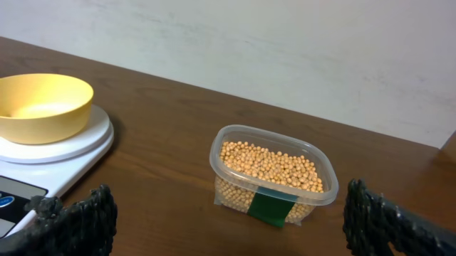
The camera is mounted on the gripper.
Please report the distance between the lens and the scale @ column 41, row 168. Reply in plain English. Roughly 26.9 centimetres.
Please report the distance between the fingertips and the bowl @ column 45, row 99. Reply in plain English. Approximately 35.4 centimetres.
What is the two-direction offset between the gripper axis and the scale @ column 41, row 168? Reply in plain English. It's 21.8 centimetres left and 8.5 centimetres down in the gripper's frame.
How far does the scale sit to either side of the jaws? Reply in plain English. Probably 21.8 centimetres left.
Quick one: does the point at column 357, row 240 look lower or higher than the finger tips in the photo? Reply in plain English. The point at column 357, row 240 is lower in the photo.
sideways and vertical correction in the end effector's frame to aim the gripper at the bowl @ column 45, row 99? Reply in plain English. To line the gripper up with the bowl @ column 45, row 99 in its own frame, it should move 25.9 centimetres left and 2.8 centimetres down.
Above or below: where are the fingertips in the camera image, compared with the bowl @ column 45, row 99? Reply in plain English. The fingertips appear below the bowl @ column 45, row 99 in the camera image.
